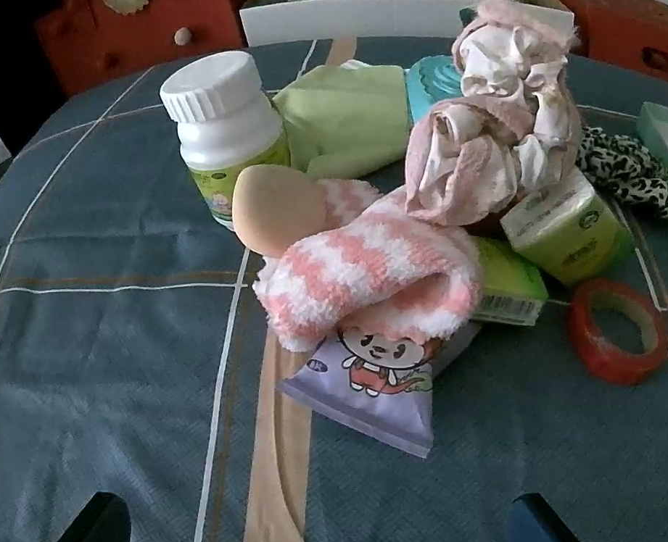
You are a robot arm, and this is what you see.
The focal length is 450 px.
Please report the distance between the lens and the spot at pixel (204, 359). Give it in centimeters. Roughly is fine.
22

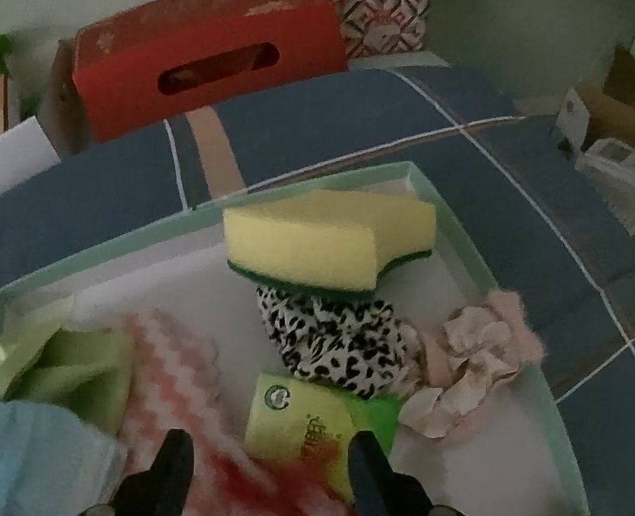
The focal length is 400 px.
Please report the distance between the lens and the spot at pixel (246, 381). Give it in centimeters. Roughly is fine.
20

